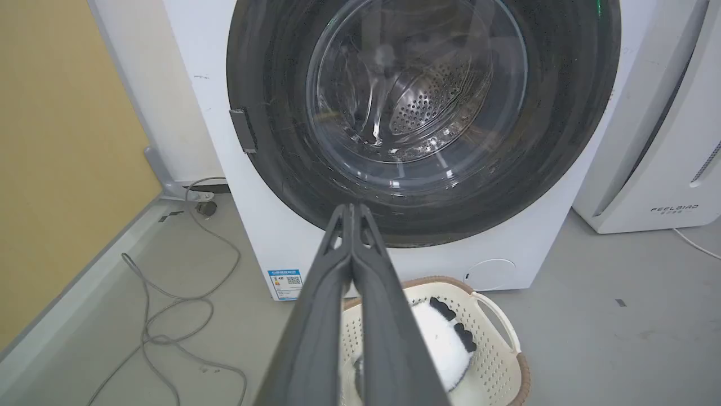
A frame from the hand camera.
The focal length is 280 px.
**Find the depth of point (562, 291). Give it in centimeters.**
65.7 cm, roughly.

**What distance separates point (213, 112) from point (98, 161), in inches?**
Estimated: 26.5 in.

